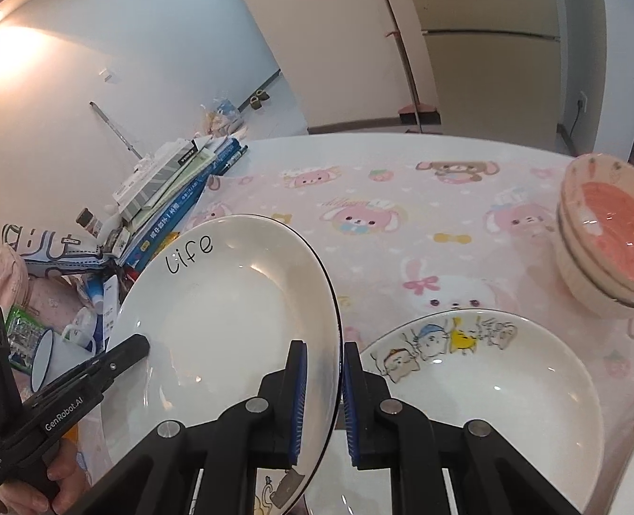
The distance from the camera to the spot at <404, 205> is 0.291 m.
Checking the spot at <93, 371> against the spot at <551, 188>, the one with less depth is the spot at <93, 371>.
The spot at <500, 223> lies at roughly 0.236 m from the camera.
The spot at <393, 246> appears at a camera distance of 0.267 m.
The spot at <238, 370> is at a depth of 0.157 m.
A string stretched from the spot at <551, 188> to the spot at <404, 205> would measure 0.174 m.
